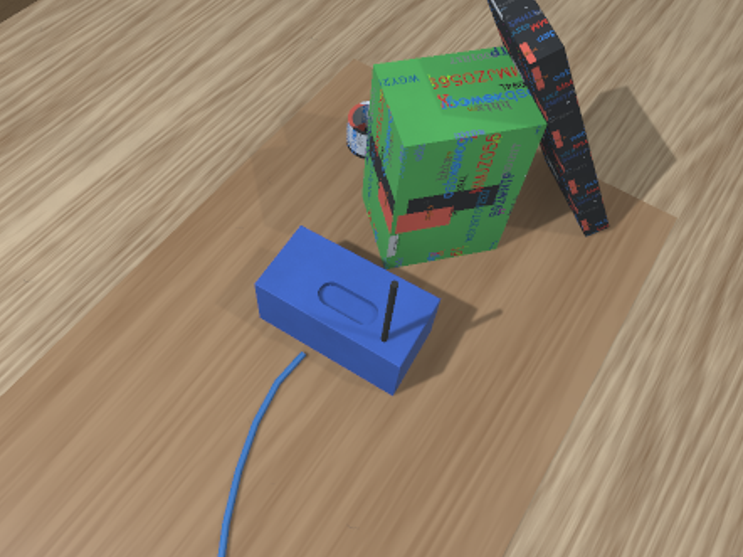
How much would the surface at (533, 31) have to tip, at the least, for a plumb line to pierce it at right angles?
28 degrees
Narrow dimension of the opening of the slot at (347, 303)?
0.017 m
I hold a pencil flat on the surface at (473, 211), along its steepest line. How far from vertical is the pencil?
0 degrees
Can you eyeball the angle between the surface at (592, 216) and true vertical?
0 degrees
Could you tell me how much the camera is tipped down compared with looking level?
60 degrees
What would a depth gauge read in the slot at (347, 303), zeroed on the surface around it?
0.005 m
